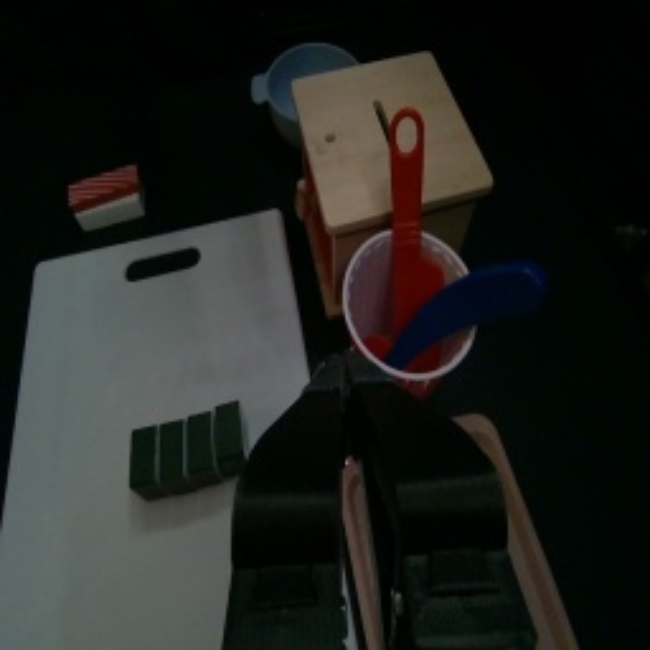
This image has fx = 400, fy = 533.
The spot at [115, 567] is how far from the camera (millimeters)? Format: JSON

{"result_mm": 320}

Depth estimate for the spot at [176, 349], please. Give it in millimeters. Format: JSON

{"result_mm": 403}

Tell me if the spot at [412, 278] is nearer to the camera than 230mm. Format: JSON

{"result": false}

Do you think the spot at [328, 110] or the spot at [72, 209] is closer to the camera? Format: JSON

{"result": "spot at [328, 110]"}

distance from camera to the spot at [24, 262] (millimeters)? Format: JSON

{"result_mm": 450}

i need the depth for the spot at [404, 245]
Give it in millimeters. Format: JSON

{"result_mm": 321}

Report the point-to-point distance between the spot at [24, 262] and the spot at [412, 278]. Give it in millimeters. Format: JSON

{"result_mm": 434}

